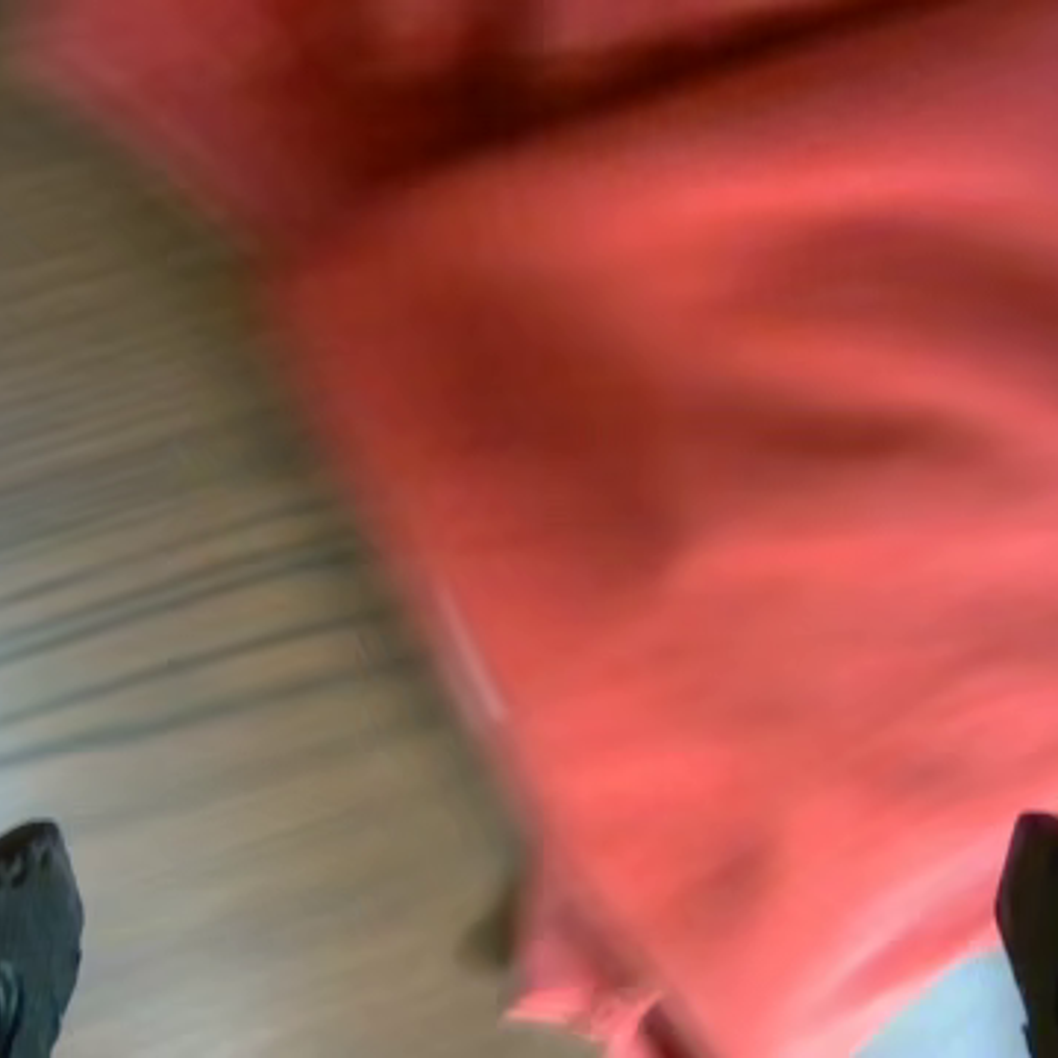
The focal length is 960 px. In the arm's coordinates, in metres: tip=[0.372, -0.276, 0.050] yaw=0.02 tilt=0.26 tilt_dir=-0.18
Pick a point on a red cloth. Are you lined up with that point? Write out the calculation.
Red cloth: pixel (815, 442)
Where the gripper would land: (443, 574)
Offset right in the picture ≈ 0.045 m
Offset up in the picture ≈ 0.027 m
Picture right, in the arm's axes = (cos(yaw), sin(yaw)) = (cos(0.02), sin(0.02)) = (1.000, 0.020)
Picture up, in the arm's axes = (-sin(yaw), cos(yaw)) = (-0.020, 1.000)
Move = offset right · picture right + offset up · picture up = 0.045 · (1.000, 0.020) + 0.027 · (-0.020, 1.000) = (0.044, 0.028) m
New position = tip + move = (0.372, -0.276) + (0.044, 0.028) = (0.416, -0.248) m
Distance to move = √(0.044² + 0.028²) = 0.052 m
Lined up (within 0.02 m)? 0.052 ≥ 0.02, so no
